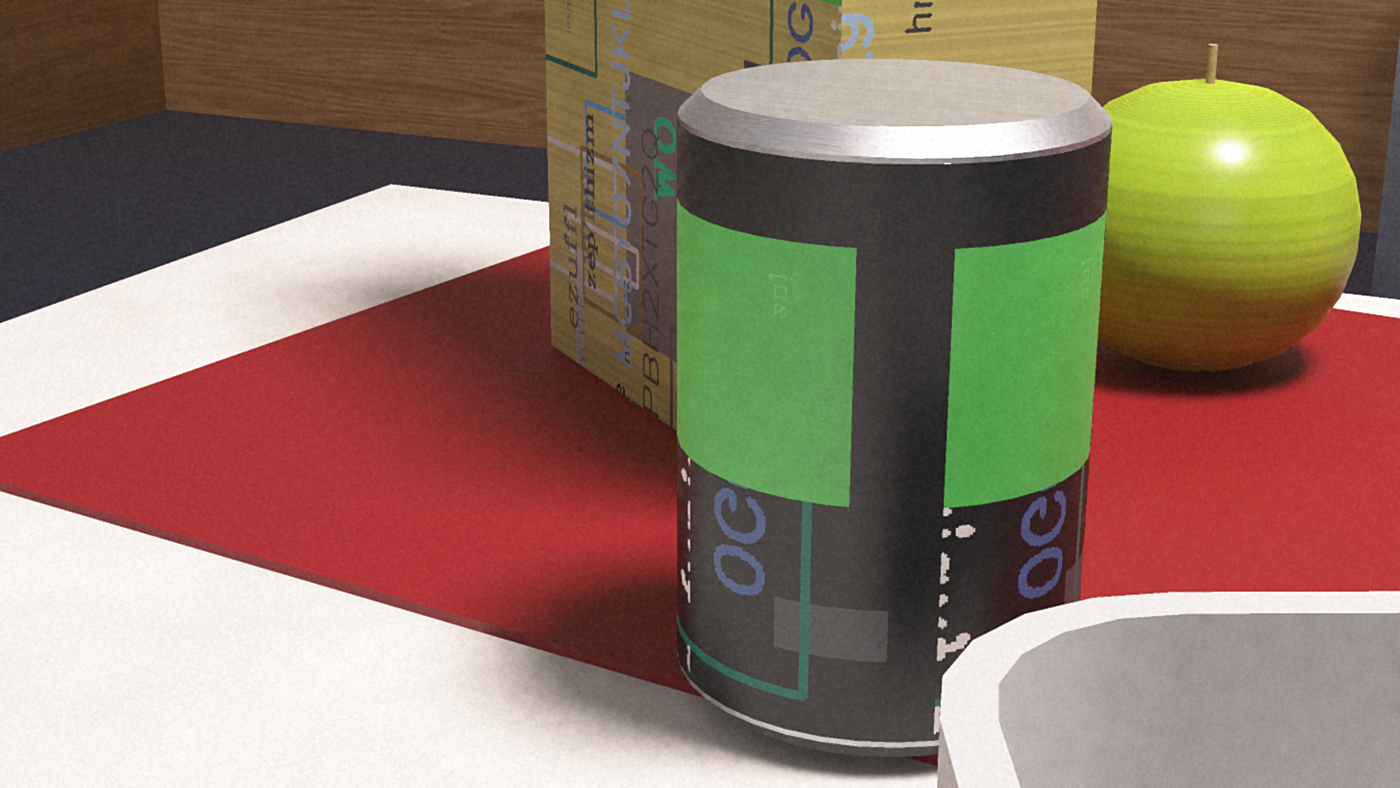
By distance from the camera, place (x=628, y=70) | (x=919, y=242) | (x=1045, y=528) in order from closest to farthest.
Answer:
(x=919, y=242) → (x=1045, y=528) → (x=628, y=70)

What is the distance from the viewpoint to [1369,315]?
2.016ft

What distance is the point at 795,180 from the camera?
0.322 meters

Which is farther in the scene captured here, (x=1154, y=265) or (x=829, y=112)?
(x=1154, y=265)

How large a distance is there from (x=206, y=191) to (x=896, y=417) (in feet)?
13.155

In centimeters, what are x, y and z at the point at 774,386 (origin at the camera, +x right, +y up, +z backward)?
(1.2, 0.1, -33.5)

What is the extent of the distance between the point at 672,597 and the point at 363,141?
4.363 m

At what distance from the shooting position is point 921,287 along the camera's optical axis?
1.060 feet

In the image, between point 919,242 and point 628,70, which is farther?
point 628,70

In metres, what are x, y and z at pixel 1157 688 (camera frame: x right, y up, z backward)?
(0.065, -0.042, -0.290)

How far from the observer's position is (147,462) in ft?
1.611

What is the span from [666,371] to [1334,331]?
213 millimetres

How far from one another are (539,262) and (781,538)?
0.341 metres

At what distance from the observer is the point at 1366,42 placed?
379.0 centimetres

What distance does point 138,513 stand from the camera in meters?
0.460

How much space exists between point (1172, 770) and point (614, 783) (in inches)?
3.94

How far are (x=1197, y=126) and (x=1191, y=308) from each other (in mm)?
47

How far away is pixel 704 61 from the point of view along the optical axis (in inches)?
18.47

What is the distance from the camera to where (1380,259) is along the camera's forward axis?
10.137 ft

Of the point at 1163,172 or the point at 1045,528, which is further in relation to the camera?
the point at 1163,172

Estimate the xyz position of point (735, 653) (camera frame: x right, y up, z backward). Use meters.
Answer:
(0.006, -0.045, -0.356)

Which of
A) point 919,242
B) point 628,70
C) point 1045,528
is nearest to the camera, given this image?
point 919,242

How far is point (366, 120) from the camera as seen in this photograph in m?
4.788
